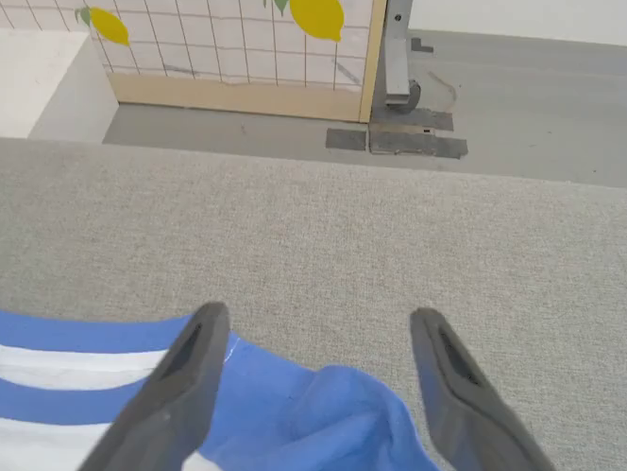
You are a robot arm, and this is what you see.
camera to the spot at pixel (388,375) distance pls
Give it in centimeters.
Maybe 23.4 cm.

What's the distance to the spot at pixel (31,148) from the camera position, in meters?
Roughly 0.344 m.

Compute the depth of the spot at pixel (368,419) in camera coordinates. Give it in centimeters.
The spot at pixel (368,419) sits about 18.7 cm away.

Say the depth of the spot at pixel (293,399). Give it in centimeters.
Its depth is about 21.8 cm.

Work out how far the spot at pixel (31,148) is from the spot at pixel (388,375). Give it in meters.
~0.303 m

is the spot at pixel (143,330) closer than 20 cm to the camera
no

